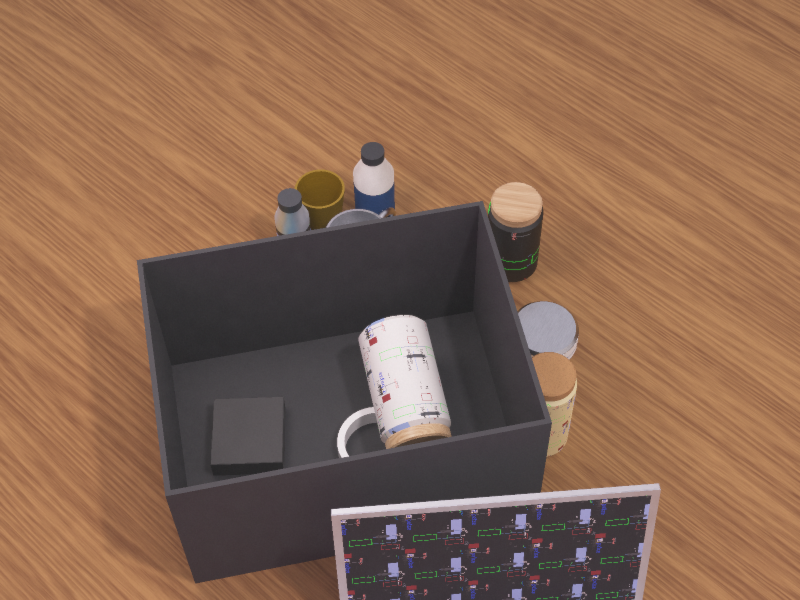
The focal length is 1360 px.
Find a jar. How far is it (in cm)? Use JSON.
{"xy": [404, 381], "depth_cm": 155.4}
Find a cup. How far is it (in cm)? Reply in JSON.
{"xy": [321, 196], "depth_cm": 181.4}
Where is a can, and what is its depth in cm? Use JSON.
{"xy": [549, 328], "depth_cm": 169.1}
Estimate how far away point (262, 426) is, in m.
1.621
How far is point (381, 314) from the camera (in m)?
1.708
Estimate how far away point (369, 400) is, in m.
1.672
